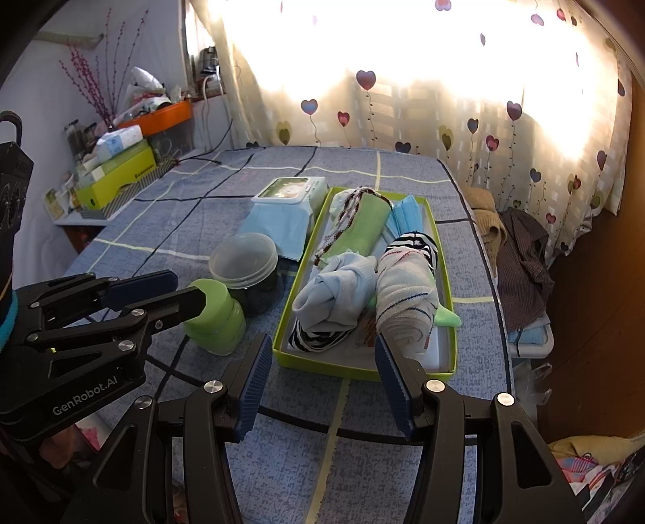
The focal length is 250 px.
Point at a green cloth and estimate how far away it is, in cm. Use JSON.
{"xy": [359, 237], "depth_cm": 27.2}
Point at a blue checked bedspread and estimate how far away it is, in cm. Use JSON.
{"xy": [323, 454], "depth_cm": 15.6}
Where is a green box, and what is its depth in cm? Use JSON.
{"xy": [119, 177], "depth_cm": 52.0}
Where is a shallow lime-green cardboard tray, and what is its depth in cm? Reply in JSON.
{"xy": [285, 359], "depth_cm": 19.6}
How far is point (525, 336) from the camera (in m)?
0.522
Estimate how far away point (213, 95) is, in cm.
65.0
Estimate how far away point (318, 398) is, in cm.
18.9
